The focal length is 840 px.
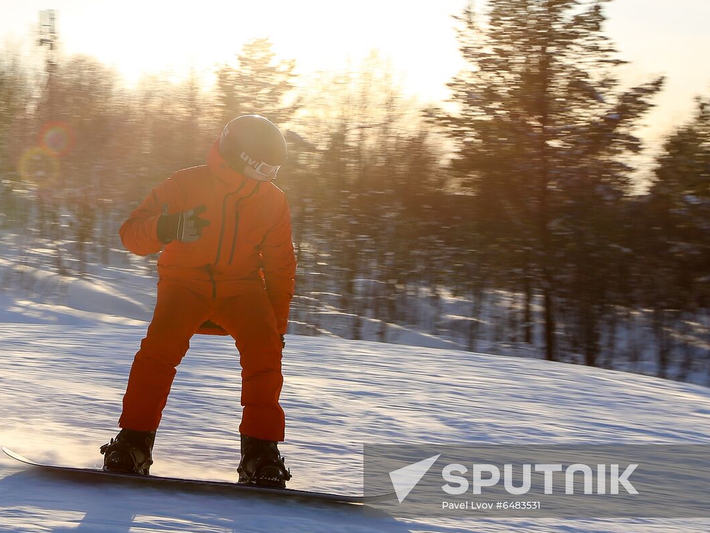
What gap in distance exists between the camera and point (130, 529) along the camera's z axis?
2.47m

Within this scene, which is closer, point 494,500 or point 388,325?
point 494,500

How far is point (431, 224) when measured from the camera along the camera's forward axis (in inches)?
597

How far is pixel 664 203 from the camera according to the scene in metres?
14.1

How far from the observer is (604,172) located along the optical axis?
14.2 meters

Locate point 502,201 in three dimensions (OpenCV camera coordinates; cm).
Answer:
(254, -111, 1467)

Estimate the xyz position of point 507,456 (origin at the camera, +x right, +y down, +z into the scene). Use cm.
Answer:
(71, 89, 395)

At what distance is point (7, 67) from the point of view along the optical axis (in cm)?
2595

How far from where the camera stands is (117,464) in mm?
3033

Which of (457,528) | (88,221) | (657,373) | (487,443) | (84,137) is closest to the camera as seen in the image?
(457,528)

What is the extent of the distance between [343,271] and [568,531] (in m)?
12.5

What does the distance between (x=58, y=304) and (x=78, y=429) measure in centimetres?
999

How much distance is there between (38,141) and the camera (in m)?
22.4

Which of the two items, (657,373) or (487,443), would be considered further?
(657,373)

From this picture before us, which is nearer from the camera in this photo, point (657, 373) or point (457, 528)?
point (457, 528)

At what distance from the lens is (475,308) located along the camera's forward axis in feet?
48.8

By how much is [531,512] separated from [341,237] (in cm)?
1262

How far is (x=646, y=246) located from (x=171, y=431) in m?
11.6

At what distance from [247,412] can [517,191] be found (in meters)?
11.8

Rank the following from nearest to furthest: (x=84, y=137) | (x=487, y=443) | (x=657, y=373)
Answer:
(x=487, y=443) → (x=657, y=373) → (x=84, y=137)

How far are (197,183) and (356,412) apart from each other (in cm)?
200

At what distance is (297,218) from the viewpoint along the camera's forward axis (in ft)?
53.4

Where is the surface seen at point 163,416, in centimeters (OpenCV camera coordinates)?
(-98, 77, 428)
